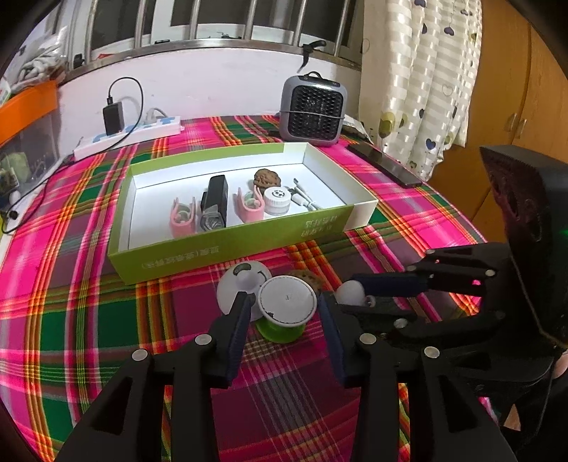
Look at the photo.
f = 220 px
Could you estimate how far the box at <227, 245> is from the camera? 156 mm
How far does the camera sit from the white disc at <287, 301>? 120 mm
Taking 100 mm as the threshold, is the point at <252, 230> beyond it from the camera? Yes
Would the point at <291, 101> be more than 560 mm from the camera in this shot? No
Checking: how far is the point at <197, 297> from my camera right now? 145 mm
